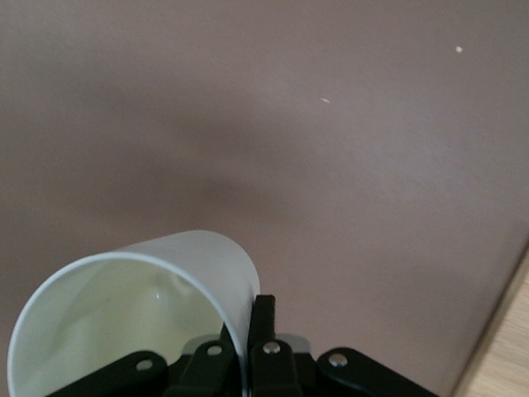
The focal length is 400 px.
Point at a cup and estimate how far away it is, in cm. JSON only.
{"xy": [157, 294], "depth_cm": 19.5}
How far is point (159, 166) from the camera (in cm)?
37.3
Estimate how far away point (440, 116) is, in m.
0.355
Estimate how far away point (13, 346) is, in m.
0.122
